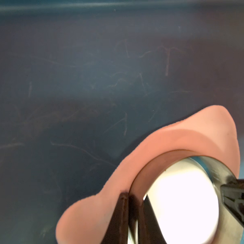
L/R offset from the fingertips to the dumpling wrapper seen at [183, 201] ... 1.5 inches to the right.
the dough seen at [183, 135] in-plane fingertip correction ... 1.6 inches to the right, 1.1 inches up.
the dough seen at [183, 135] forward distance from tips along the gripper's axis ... 1.3 inches.
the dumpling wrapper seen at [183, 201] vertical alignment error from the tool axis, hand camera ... 0.5 inches down.
